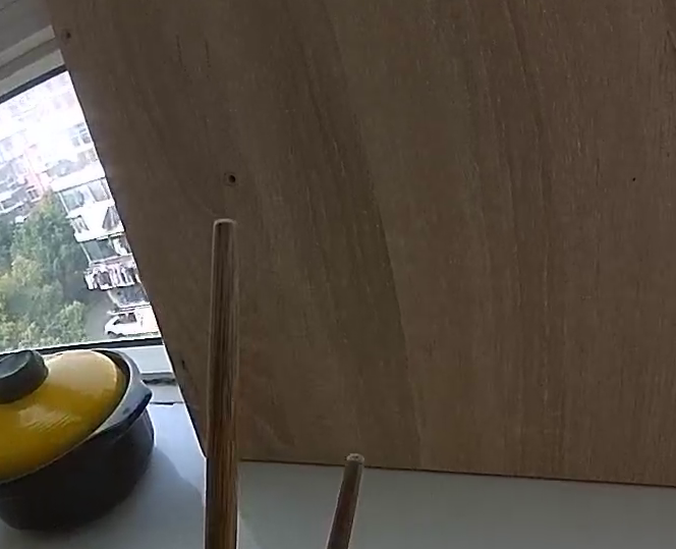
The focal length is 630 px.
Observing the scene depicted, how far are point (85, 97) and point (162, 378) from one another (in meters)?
0.29

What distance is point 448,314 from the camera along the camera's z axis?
35.8 centimetres

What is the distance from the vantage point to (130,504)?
0.43 meters

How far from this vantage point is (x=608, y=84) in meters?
0.28

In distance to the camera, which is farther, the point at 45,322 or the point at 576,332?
the point at 45,322

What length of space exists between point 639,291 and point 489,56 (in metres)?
0.14

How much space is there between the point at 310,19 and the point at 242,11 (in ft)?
0.12

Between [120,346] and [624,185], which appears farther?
[120,346]

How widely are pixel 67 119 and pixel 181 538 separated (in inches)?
14.63

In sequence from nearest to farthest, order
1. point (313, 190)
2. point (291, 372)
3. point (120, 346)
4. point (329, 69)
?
point (329, 69), point (313, 190), point (291, 372), point (120, 346)

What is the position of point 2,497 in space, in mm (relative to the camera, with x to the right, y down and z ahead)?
(-238, 150, 378)

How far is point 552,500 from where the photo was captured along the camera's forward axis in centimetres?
35.7

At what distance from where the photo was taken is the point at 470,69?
304mm

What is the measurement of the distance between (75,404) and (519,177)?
1.083ft

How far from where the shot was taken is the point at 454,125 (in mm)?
318

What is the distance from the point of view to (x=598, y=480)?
360 millimetres

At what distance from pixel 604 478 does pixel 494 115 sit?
0.735ft

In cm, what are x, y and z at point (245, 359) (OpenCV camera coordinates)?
(-6.2, 5.7, 41.6)

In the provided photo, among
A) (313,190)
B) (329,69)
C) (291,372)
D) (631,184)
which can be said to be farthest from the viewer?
(291,372)

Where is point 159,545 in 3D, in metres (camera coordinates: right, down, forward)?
(-0.121, 0.184, 0.387)

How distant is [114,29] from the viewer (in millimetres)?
350

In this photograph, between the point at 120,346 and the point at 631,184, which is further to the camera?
the point at 120,346

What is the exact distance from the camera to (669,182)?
0.949 ft
